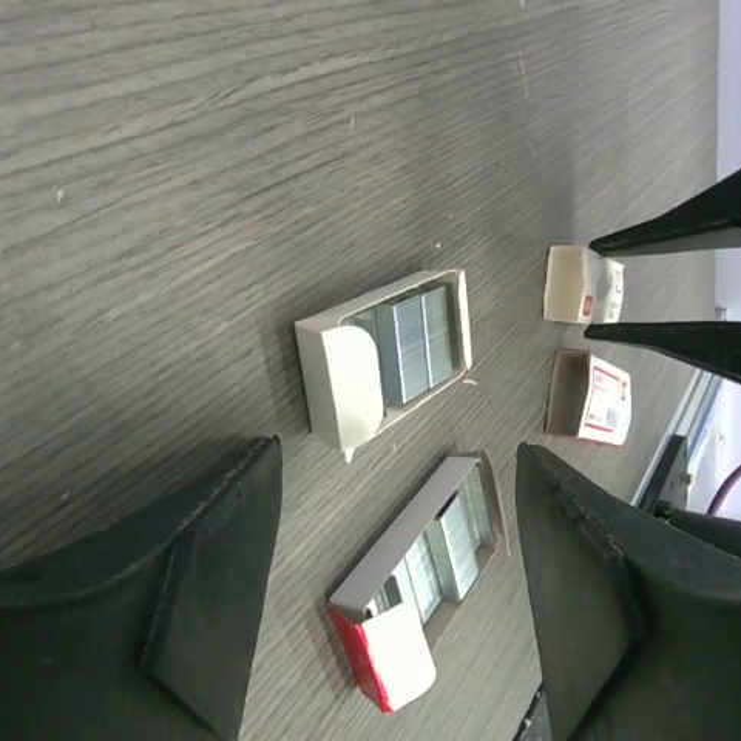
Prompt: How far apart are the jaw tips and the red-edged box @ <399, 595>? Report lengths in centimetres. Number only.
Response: 5.1

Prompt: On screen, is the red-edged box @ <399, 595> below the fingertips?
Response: yes

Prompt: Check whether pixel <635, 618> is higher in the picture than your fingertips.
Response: no

